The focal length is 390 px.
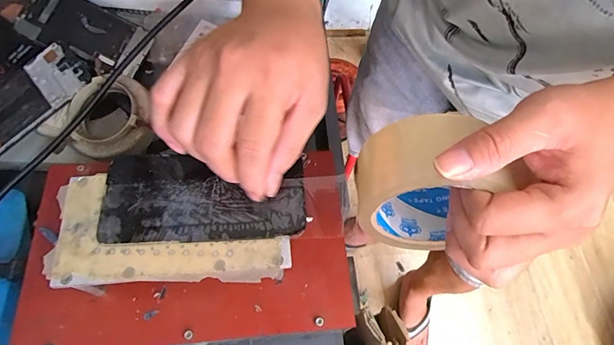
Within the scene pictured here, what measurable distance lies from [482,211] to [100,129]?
1.323ft

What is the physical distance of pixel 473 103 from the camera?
1.494ft

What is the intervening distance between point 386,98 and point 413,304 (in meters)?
0.686

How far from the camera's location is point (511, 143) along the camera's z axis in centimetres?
19.8

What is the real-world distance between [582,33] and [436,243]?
0.177m

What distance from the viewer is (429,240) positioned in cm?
28.3

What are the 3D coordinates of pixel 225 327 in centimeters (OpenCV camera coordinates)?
(-6.3, 12.1, 30.4)

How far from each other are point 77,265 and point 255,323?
5.27 inches

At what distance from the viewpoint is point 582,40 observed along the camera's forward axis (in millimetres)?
269

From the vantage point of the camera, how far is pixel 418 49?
0.464m

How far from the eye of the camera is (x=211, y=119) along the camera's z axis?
0.238 metres

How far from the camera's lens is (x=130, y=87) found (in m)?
0.410

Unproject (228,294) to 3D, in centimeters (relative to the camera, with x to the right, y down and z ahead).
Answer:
(-6.3, 9.9, 31.5)

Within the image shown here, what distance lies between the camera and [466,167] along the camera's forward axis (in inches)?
7.93

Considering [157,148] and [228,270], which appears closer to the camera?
[228,270]

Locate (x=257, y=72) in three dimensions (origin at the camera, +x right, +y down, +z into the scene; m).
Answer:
(-0.029, -0.059, 0.230)

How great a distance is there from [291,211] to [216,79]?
10.8 cm

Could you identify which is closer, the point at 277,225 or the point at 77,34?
the point at 277,225

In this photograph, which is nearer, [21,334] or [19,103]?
[21,334]

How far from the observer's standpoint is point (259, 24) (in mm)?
242

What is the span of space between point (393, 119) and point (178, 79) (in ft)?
1.462
